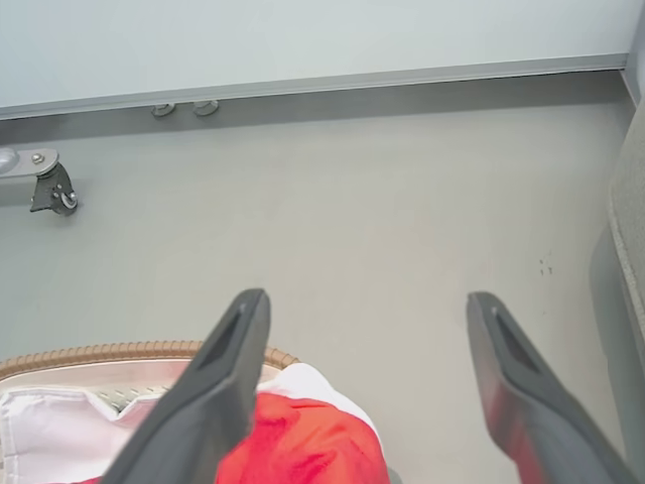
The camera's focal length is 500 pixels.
measured depth of the spot at pixel (x=605, y=366): 42 centimetres
3D distance between the spot at pixel (x=210, y=23) and the spot at pixel (x=18, y=384): 44 centimetres
the spot at pixel (x=210, y=23) camera depth: 60 centimetres
the spot at pixel (x=536, y=100) minus the spot at pixel (x=18, y=384) depth: 28 centimetres
excess range of the spot at pixel (x=498, y=151) relative to the spot at pixel (x=515, y=378): 52 centimetres
depth to the spot at pixel (x=565, y=192): 54 centimetres
direct distance the spot at pixel (x=565, y=192)–the spot at pixel (x=515, y=378): 53 centimetres
the spot at pixel (x=536, y=100) → the spot at pixel (x=605, y=366) length: 38 centimetres
